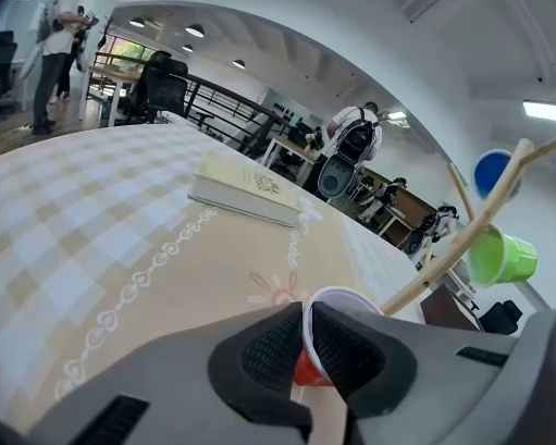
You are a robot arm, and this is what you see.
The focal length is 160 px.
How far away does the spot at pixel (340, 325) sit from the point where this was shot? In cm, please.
7.2
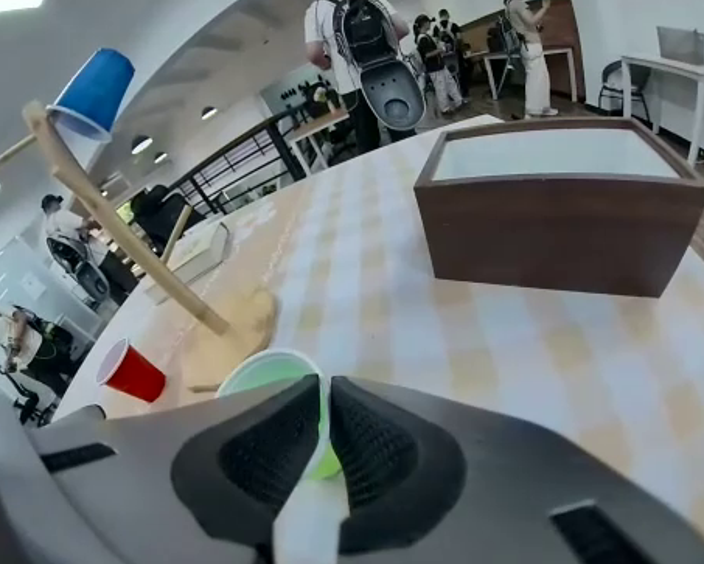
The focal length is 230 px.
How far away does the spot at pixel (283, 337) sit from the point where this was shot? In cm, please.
25.1
